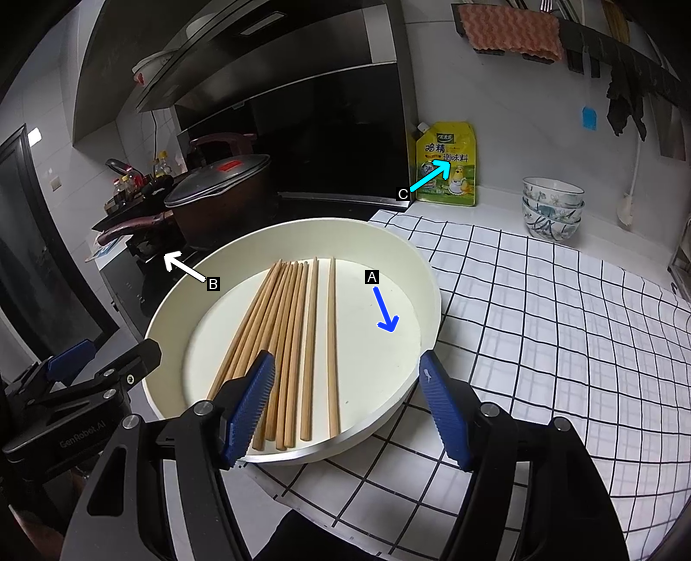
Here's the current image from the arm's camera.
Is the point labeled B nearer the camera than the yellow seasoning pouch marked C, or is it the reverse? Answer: the yellow seasoning pouch marked C
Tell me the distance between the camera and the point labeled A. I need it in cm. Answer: 25.3 centimetres
